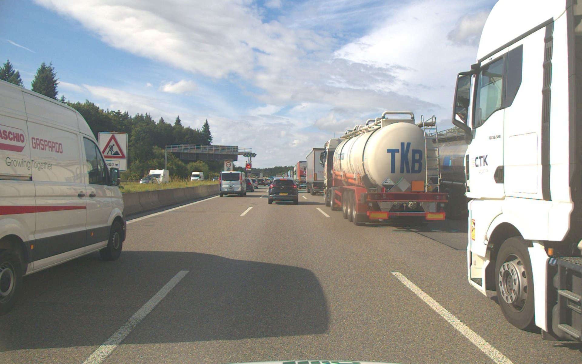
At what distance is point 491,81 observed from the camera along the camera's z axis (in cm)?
605

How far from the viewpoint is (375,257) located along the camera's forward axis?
32.0ft

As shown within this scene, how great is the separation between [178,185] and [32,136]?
94.5 ft

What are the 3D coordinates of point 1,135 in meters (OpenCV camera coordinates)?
(-3.21, -0.45, 5.34)

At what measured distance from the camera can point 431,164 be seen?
48.4 ft

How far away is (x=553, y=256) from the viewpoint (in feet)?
14.8

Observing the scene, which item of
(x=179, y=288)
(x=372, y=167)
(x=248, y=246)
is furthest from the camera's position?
(x=372, y=167)

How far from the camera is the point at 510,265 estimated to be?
5.65 m

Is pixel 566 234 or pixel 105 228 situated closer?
pixel 566 234

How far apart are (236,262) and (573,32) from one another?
247 inches

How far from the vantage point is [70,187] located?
22.8 feet

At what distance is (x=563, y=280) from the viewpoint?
14.6 feet

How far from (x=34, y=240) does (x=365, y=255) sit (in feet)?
20.0

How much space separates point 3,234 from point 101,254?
9.67 feet

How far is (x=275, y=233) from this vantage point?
13.8 m

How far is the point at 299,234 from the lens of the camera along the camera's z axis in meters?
13.4

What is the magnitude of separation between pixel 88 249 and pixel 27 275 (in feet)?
6.15

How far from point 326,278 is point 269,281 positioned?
0.91 m

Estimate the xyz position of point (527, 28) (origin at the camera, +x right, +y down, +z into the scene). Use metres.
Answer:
(2.47, -1.53, 5.22)

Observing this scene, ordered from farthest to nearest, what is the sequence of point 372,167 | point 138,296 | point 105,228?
point 372,167 → point 105,228 → point 138,296

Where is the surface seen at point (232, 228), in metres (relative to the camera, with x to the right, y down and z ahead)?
(-1.92, 1.44, 14.96)

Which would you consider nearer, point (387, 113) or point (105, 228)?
point (105, 228)

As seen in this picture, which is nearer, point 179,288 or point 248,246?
point 179,288
